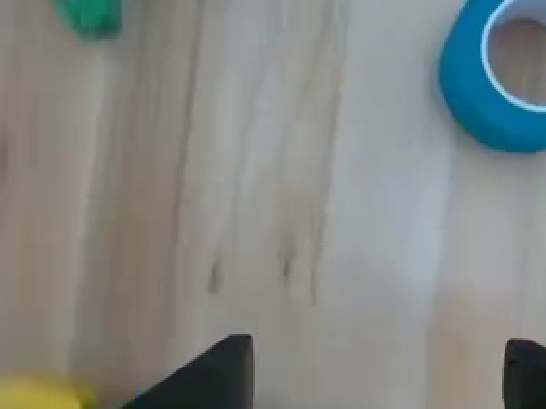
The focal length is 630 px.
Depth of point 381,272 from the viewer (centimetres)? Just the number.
22.7
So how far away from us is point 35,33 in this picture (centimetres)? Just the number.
24.5
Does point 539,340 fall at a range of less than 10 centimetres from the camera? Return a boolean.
False
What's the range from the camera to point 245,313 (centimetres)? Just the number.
22.9
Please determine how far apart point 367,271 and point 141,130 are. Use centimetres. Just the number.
9.8
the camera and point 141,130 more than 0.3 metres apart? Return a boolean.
False
